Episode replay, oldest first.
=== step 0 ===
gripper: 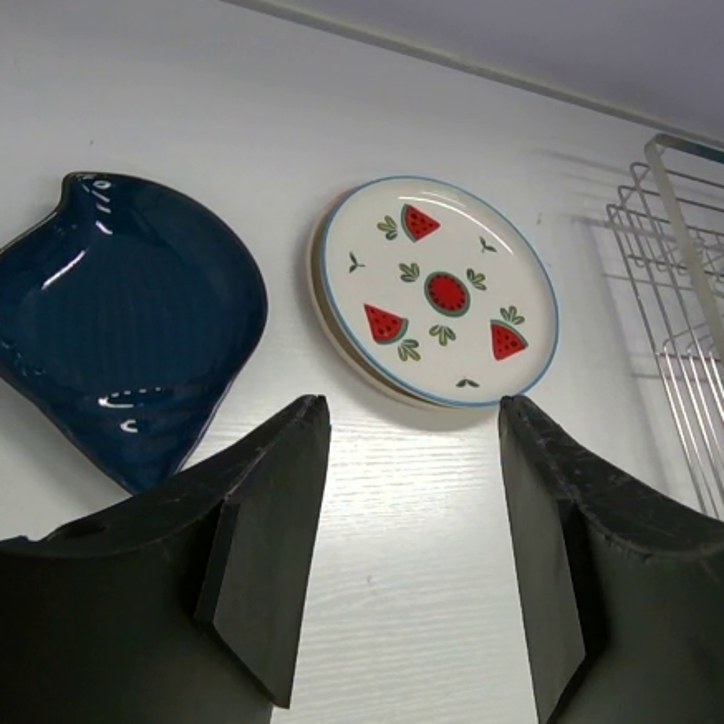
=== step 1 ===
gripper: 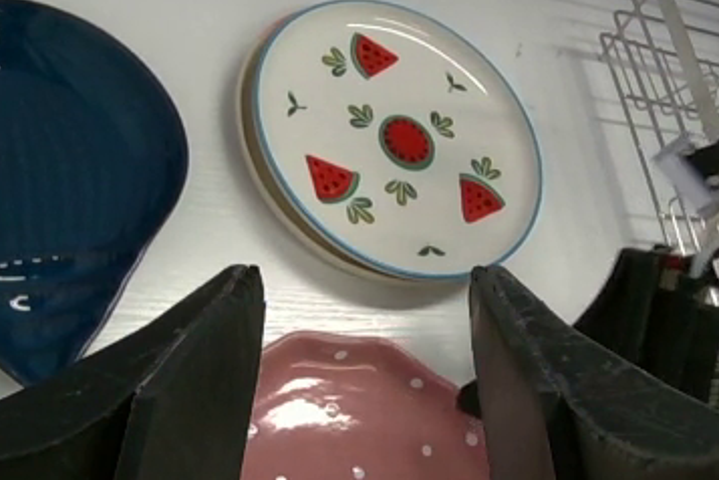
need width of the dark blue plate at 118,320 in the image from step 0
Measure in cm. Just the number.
14.5
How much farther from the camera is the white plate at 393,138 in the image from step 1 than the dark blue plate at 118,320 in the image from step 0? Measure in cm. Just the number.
12.8
